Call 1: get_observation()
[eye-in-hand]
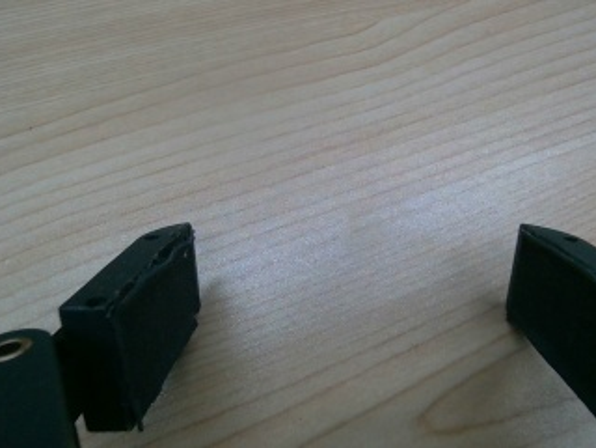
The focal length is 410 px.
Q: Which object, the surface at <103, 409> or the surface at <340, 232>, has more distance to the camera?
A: the surface at <340, 232>
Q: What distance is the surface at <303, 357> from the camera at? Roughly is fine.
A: approximately 10 centimetres
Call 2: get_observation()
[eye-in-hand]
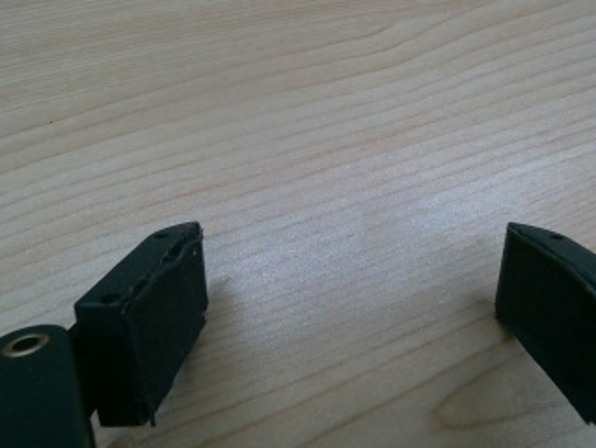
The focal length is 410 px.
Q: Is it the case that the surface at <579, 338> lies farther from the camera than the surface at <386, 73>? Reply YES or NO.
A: NO
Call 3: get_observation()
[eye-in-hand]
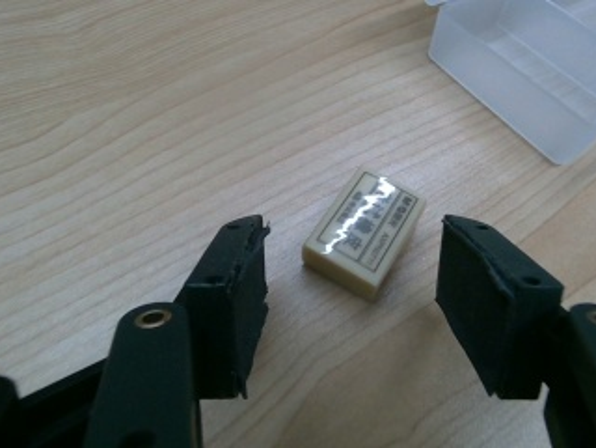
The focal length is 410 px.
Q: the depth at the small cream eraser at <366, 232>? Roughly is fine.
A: approximately 11 centimetres
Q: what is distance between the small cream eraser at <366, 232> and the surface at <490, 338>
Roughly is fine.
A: approximately 4 centimetres
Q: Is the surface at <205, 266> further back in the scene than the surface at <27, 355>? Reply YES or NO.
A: NO
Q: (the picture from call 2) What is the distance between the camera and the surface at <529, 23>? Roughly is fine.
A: approximately 16 centimetres
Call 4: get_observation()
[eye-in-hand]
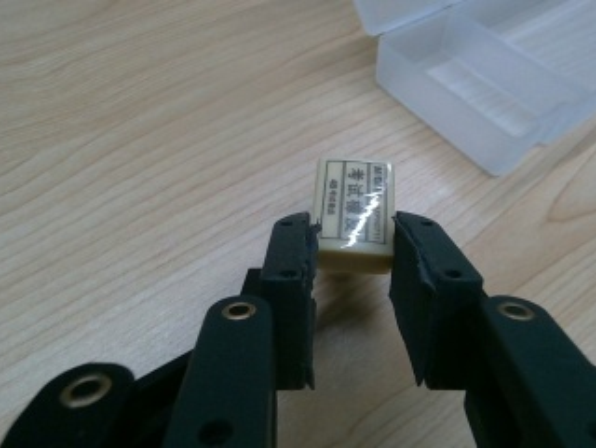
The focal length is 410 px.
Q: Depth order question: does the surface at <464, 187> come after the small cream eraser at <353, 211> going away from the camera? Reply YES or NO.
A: YES
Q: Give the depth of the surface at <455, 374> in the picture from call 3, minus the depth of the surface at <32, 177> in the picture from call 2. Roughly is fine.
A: -2 centimetres
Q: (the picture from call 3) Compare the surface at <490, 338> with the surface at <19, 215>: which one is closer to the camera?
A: the surface at <490, 338>
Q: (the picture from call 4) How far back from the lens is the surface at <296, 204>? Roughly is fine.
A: approximately 14 centimetres
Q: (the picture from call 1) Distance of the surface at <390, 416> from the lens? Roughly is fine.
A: approximately 9 centimetres
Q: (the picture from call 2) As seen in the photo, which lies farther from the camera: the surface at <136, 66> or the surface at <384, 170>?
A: the surface at <136, 66>
